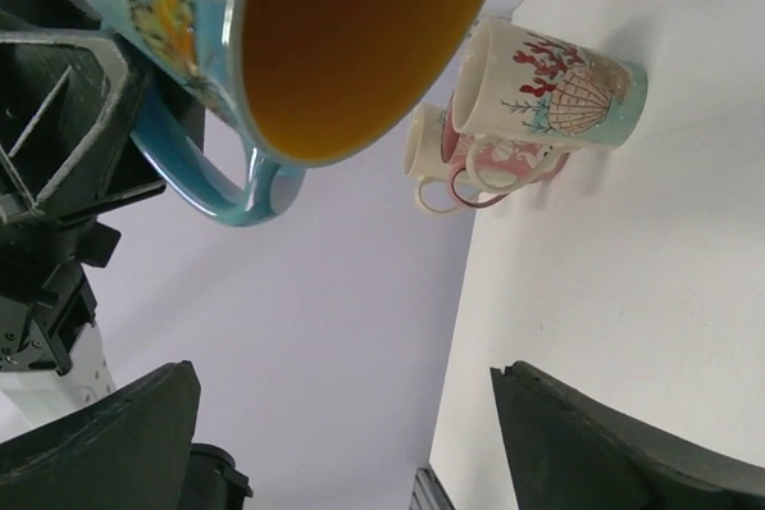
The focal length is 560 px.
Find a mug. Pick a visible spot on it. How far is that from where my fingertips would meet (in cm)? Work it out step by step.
Where the fingertips would meet: pixel (346, 370), depth ≈ 14.9 cm
Mug: pixel (543, 92), depth ≈ 43.0 cm
Ahead = object depth - fingertip depth = 43.0 - 14.9 = 28.1 cm
Right of the fingertips ≈ 15.2 cm
Down from the fingertips ≈ -18.2 cm
Total distance = √(ahead² + right² + down²) = √(28.1² + 15.2² + (-18.2)²) = 36.8 cm
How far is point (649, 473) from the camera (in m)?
0.074
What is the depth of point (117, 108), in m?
0.166
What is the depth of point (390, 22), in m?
0.151
